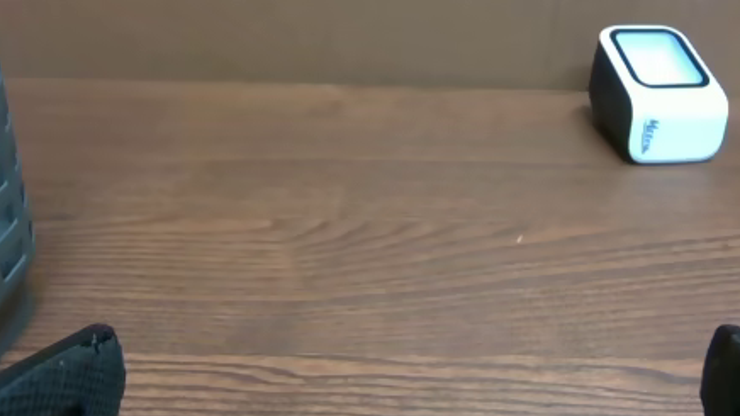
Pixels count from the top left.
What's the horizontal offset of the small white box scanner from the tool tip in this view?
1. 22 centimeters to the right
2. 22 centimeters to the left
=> 1
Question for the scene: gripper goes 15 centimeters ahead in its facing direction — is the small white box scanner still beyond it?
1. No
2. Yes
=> 2
